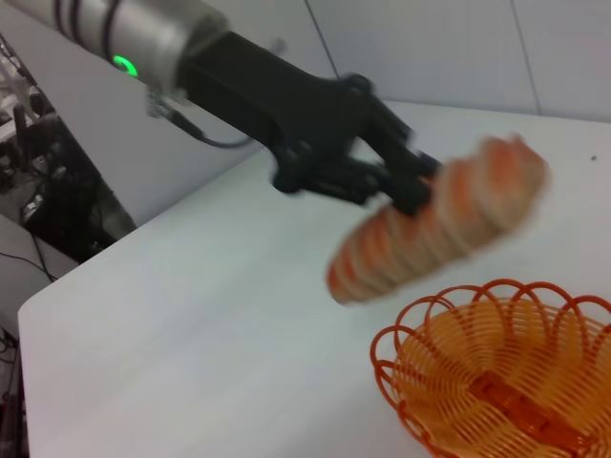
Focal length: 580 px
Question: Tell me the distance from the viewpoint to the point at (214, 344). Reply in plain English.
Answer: The depth is 0.527 m.

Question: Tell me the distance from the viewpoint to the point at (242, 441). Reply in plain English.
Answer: The depth is 0.412 m.

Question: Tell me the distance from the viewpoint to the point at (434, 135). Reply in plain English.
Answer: The depth is 0.697 m.

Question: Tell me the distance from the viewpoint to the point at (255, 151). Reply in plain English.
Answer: The depth is 0.944 m.

